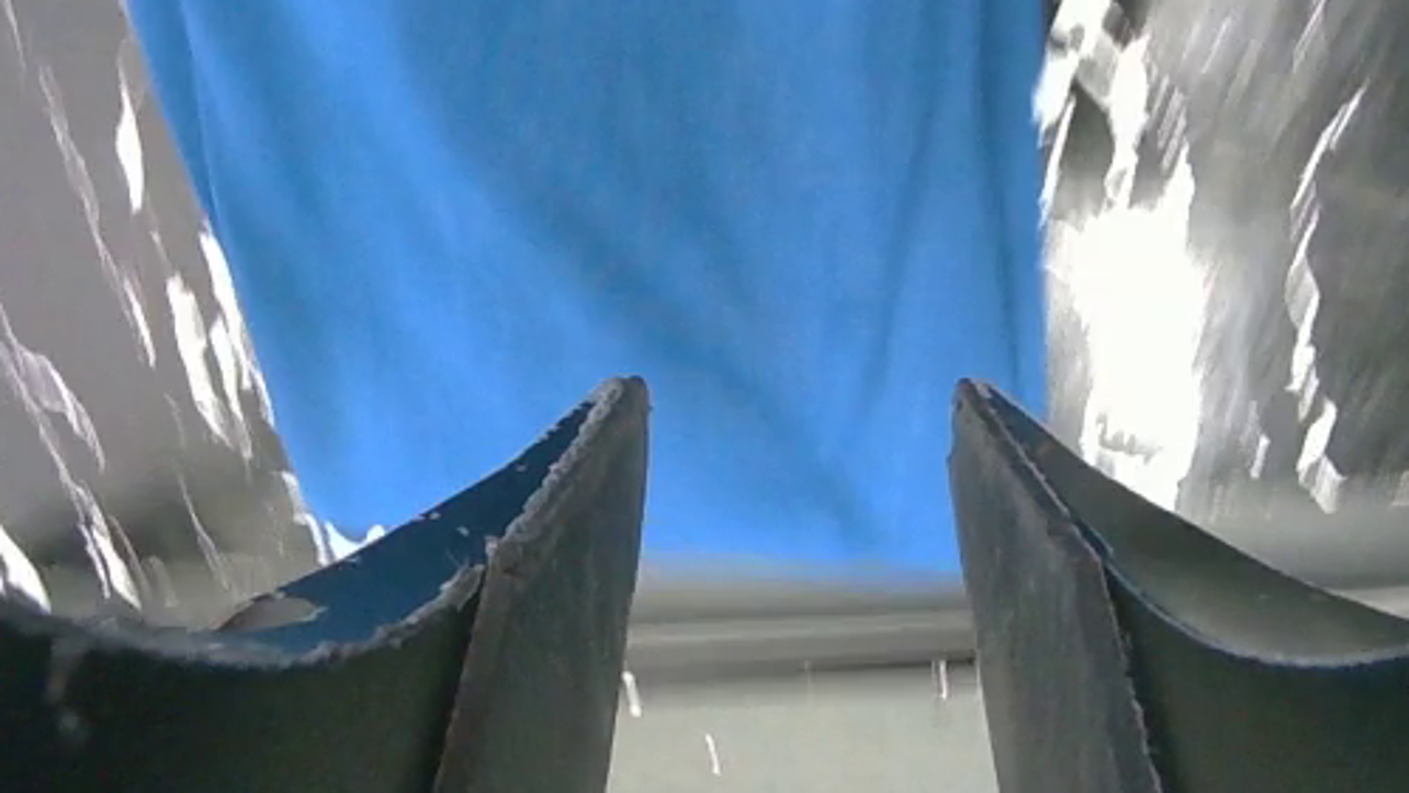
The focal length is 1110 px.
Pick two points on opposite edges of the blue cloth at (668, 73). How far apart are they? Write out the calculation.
Actual size ≈ 20.4 cm
Edges: (153, 73), (1032, 73)
Size in the image = 1032 - 153 = 879 px
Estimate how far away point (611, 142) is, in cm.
24.6
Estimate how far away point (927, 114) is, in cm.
22.9
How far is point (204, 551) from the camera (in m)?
0.318
